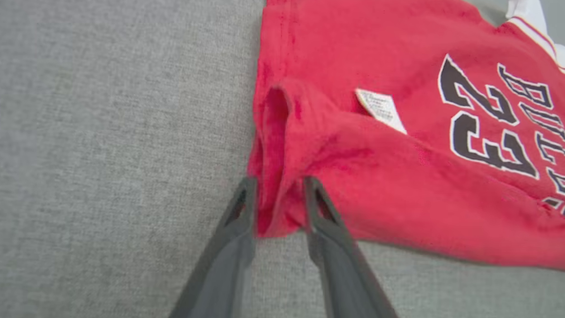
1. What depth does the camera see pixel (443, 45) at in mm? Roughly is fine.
210 mm
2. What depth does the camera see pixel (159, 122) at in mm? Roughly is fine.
132 mm
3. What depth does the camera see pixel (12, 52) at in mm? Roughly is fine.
124 mm
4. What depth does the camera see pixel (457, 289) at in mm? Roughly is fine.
152 mm
